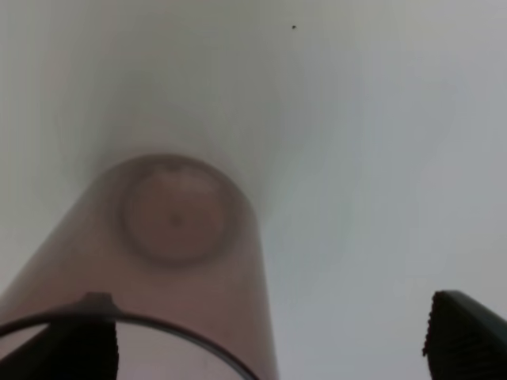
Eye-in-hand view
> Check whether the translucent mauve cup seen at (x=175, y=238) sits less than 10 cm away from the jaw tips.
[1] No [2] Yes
[2] Yes
